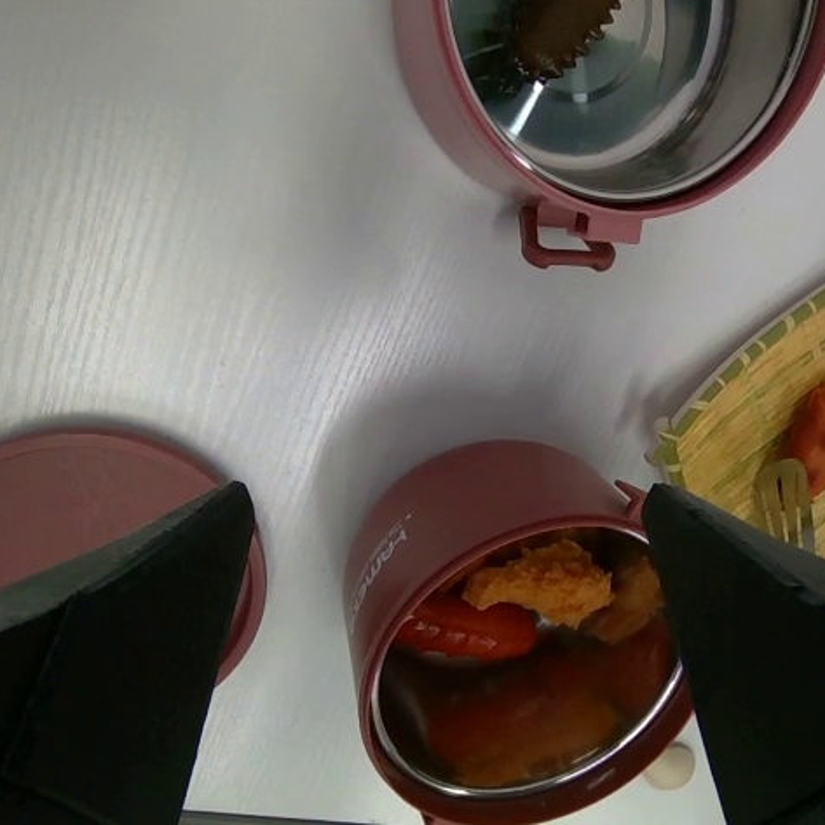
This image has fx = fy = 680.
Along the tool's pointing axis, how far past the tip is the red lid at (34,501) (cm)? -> About 7 cm
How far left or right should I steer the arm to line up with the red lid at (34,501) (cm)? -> Left by 17 cm
